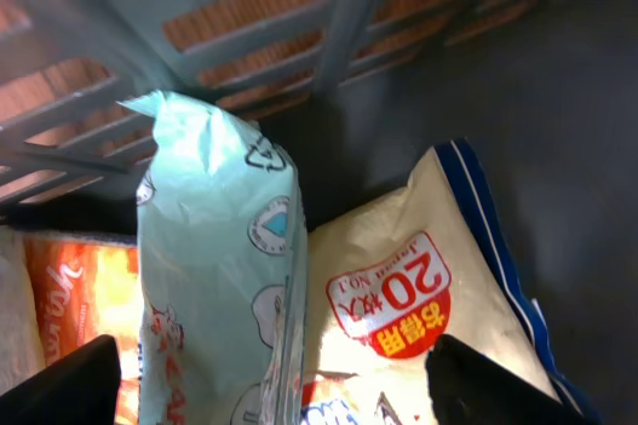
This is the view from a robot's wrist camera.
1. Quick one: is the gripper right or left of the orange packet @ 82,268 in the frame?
right
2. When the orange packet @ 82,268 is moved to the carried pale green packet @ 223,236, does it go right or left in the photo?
right
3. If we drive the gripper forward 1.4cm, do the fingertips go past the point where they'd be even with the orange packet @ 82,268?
No.
